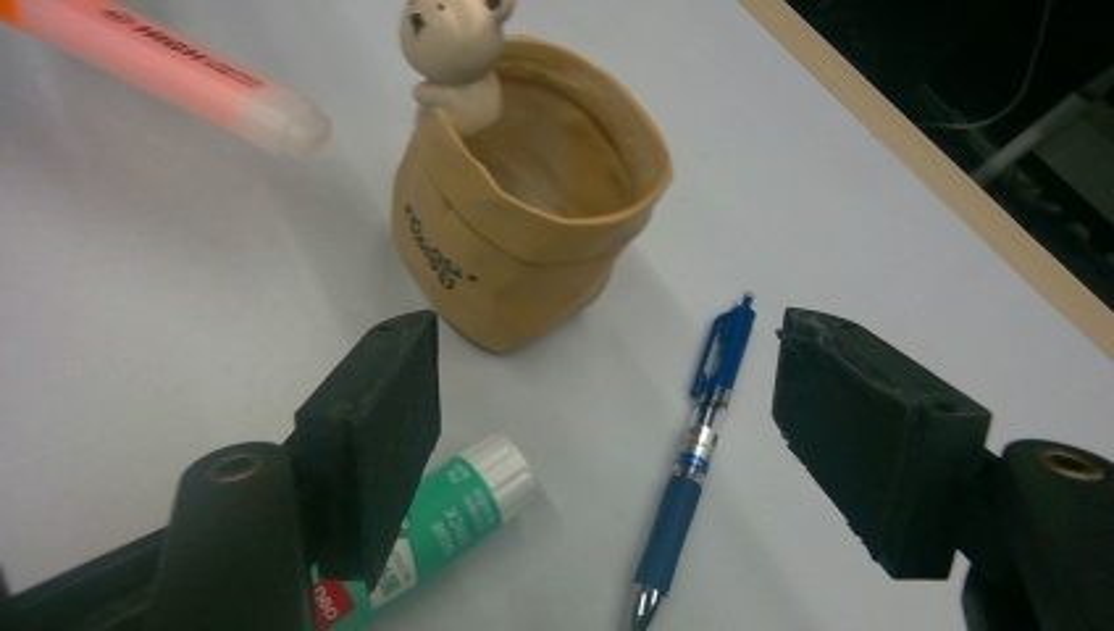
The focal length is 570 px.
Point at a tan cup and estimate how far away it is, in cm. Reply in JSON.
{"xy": [497, 209], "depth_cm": 14.9}
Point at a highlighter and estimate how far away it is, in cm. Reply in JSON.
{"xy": [122, 43], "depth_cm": 16.0}
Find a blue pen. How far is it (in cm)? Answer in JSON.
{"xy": [726, 348], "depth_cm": 23.0}
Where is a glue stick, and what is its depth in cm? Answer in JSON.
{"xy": [476, 490], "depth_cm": 15.6}
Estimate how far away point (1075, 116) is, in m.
1.234
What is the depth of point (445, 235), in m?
0.171
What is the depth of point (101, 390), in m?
0.165
